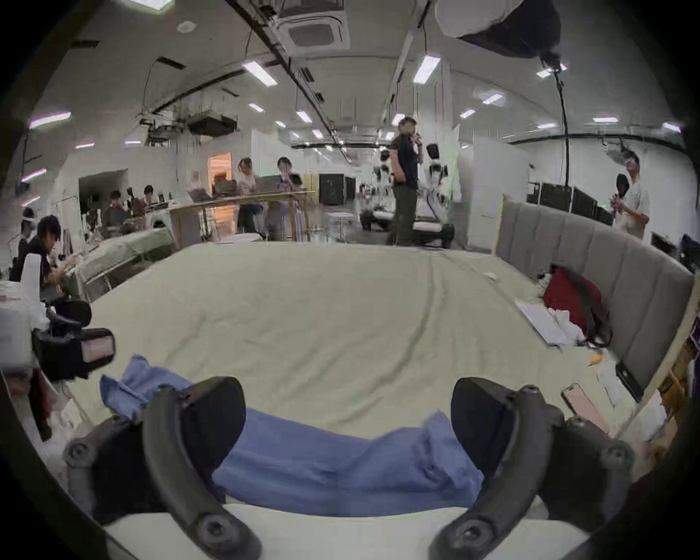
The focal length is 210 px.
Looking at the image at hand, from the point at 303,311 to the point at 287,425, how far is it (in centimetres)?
30.9

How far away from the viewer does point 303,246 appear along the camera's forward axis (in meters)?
1.080

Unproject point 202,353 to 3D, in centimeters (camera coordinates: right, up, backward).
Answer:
(-31.6, -15.6, -35.3)

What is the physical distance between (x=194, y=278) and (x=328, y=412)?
2.472 ft

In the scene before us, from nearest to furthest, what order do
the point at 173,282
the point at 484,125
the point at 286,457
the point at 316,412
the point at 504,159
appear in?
the point at 286,457 < the point at 316,412 < the point at 173,282 < the point at 504,159 < the point at 484,125

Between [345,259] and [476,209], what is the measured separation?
9.096 ft

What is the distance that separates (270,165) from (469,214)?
668.4cm

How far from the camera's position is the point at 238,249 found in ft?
3.397

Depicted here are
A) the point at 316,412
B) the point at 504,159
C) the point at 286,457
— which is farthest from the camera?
the point at 504,159

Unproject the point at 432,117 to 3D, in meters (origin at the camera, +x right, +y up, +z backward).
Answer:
(2.319, 4.560, -4.325)

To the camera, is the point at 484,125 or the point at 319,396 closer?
the point at 319,396

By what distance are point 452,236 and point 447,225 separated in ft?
0.614

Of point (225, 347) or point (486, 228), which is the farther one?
point (486, 228)

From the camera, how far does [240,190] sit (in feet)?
6.803

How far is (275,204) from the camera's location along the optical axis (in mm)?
2411

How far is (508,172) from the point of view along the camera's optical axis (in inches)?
88.41

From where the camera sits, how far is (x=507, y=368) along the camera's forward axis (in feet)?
1.079

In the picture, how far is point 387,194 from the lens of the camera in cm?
368.5

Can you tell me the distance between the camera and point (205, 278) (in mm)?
690

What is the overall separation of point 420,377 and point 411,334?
122mm

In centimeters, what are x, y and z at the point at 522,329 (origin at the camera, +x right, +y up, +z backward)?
(47.9, -13.8, -43.5)

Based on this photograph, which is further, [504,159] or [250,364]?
[504,159]

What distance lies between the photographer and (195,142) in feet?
16.211
